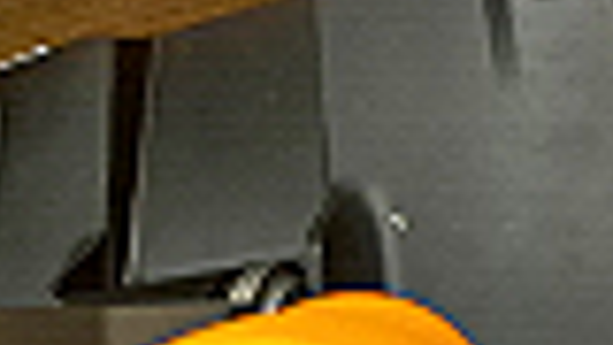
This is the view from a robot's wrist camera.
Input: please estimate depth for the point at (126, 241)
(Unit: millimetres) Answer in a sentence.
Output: The estimated depth of the point at (126, 241) from the camera is 576 mm.
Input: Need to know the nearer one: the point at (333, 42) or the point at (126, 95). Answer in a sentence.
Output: The nearer to the camera, of the point at (333, 42) and the point at (126, 95), is the point at (333, 42).
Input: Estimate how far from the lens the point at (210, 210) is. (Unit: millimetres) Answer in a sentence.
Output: The camera is separated from the point at (210, 210) by 562 mm.
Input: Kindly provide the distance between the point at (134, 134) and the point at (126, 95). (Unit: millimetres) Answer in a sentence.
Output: The Euclidean distance from the point at (134, 134) to the point at (126, 95) measures 33 mm.
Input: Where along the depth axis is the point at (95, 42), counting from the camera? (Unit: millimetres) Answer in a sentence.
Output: The point at (95, 42) lies at roughly 630 mm from the camera.
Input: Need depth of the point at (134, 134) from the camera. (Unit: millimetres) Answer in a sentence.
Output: Looking through the camera, the point at (134, 134) is about 612 mm away.
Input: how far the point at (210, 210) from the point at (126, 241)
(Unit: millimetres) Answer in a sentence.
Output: The estimated distance from the point at (126, 241) to the point at (210, 210) is 73 mm.
